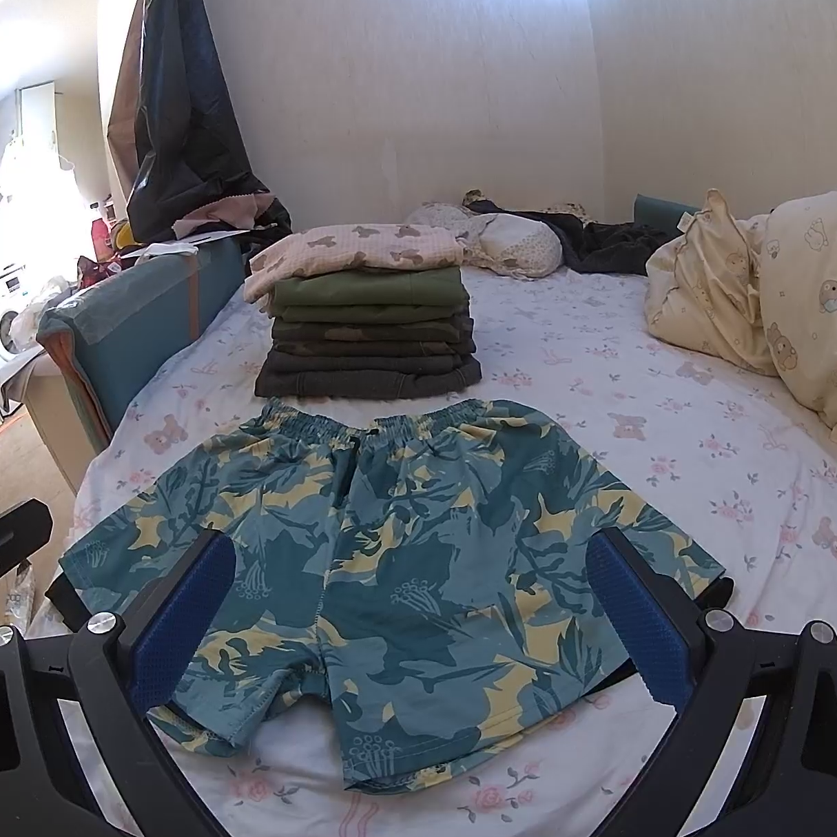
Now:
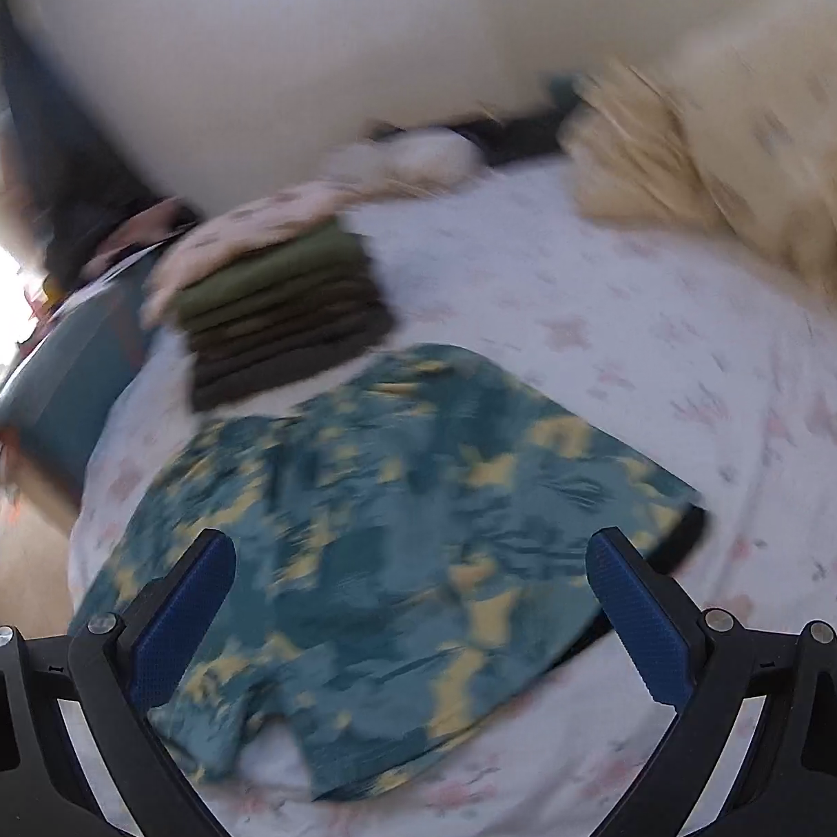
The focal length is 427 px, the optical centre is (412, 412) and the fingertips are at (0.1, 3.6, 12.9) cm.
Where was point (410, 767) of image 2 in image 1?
[453, 766]
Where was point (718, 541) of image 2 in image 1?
[737, 608]
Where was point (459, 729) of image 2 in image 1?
[507, 734]
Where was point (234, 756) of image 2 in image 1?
[253, 730]
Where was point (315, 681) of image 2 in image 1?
[362, 671]
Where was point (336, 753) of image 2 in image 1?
[378, 743]
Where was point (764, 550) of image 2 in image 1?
[771, 622]
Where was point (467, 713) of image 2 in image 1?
[516, 720]
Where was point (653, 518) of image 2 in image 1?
[690, 583]
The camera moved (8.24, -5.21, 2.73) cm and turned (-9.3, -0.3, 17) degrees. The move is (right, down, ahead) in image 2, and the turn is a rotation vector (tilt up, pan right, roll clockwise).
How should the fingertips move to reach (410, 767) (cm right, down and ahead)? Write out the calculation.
Match in image 1: (453, 766)
Lens distortion: too large to triangulate
Depth by eye ≈ 18.8 cm
Right of the camera ≈ -0.1 cm
Down from the camera ≈ 21.2 cm
From the fingertips = (right, down, depth) - fingertips = (-0.1, 21.2, 18.8) - (0.1, 3.6, 12.9) = (-0.2, 17.6, 5.9) cm
Would closing now pinch that exact spot? no
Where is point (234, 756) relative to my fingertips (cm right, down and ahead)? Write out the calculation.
Match in image 1: (253, 730)
Lens distortion: too large to triangulate
Depth by eye ≈ 20.4 cm
Right of the camera ≈ -12.4 cm
Down from the camera ≈ 23.9 cm
From the fingertips = (right, down, depth) - fingertips = (-12.4, 23.9, 20.4) - (0.1, 3.6, 12.9) = (-12.5, 20.3, 7.5) cm
Would closing now pinch that exact spot? no
